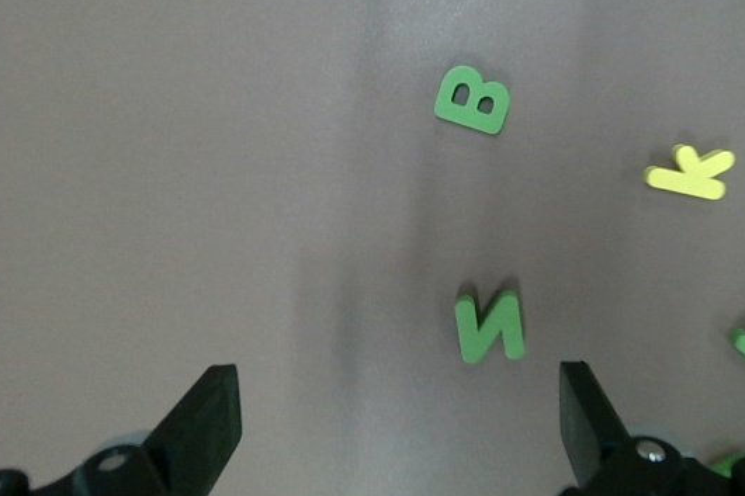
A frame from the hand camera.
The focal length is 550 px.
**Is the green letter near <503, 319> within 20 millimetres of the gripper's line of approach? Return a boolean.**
false

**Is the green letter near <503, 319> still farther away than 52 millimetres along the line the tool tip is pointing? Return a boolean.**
true

